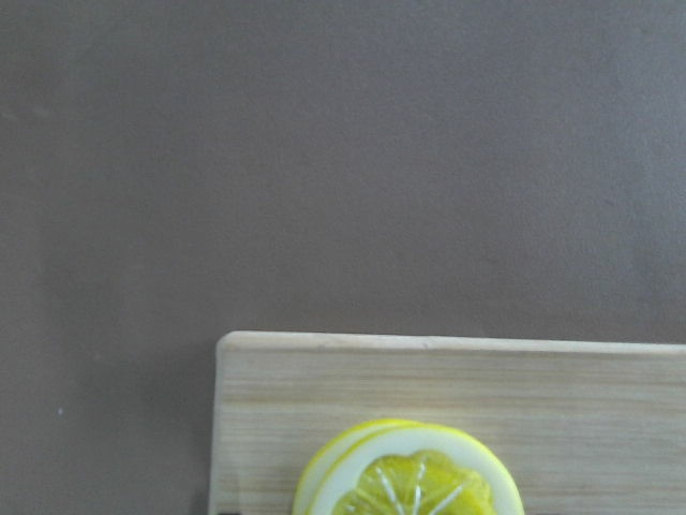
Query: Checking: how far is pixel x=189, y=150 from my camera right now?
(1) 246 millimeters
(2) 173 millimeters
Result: (2) 173 millimeters
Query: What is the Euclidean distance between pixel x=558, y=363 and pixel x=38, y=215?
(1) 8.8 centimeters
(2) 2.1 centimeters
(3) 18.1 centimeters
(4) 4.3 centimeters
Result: (3) 18.1 centimeters
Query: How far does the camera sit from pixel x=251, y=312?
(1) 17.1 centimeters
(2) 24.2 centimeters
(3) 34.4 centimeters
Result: (1) 17.1 centimeters
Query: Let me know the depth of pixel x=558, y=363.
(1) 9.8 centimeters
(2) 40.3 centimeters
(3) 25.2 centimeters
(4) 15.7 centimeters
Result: (4) 15.7 centimeters
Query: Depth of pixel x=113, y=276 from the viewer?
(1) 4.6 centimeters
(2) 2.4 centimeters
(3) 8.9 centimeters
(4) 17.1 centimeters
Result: (4) 17.1 centimeters
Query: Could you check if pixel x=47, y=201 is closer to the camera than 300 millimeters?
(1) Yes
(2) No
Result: (1) Yes
